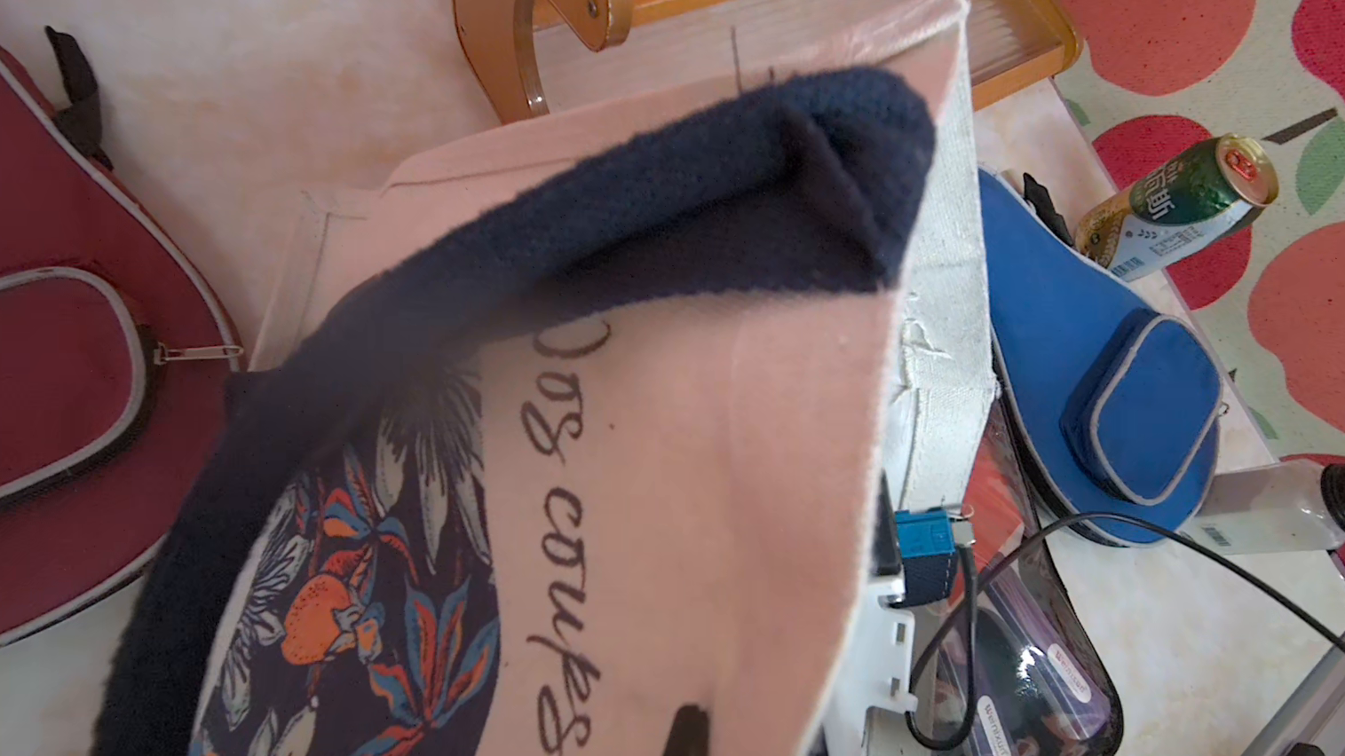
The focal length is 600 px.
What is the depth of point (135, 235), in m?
0.277
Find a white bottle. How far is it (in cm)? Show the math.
Pixel: (1281, 507)
Endpoints: (1285, 462), (1290, 552)
Span in pixels = sqrt((1290 - 1285)^2 + (552 - 462)^2) = 90 px
Actual span ≈ 5.7 cm
Depth = focal length * actual span / span in pixels = 600 * 5.7 / 90 = 38.0 cm
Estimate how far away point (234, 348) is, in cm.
27.9
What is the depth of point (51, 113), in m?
0.287
